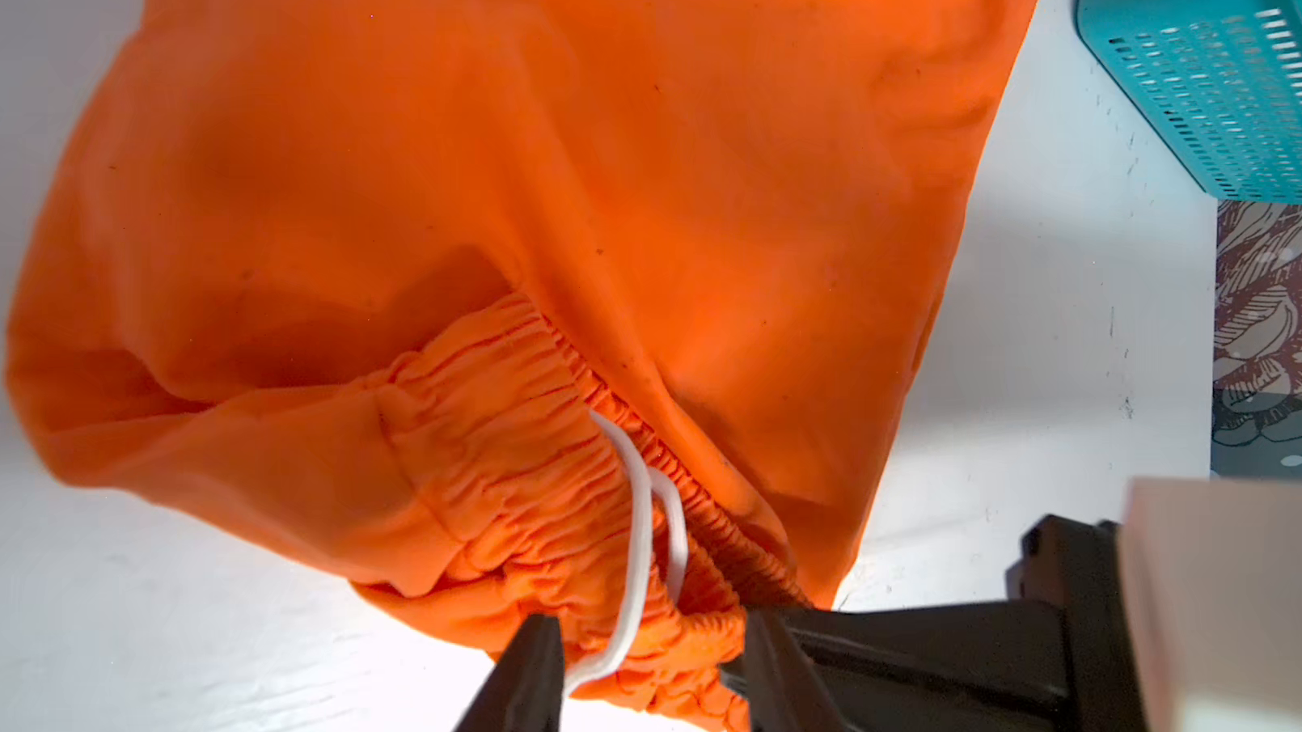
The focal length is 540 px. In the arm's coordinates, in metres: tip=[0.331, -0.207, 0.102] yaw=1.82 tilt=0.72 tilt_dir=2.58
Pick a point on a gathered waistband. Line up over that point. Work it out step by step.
Gathered waistband: at (530, 441)
Spot straight below the gripper: (568, 555)
Offset right in the image ≈ -0.007 m
Offset up in the image ≈ 0.025 m
Image right, in the arm's axes = (cos(yaw), sin(yaw)) = (cos(1.82), sin(1.82)) = (-0.247, 0.969)
Image up, in the arm's axes = (-sin(yaw), cos(yaw)) = (-0.969, -0.247)
Move = offset right × image right + offset up × image up = -0.007 × (-0.247, 0.969) + 0.025 × (-0.969, -0.247) = (-0.022, -0.013) m
Goal = tip + move = (0.331, -0.207) + (-0.022, -0.013) = (0.309, -0.220) m
Length of the move = √((-0.022)² + (-0.013)²) = 0.026 m
Lined up already (within 0.02 m)? 0.026 ≥ 0.02, so no
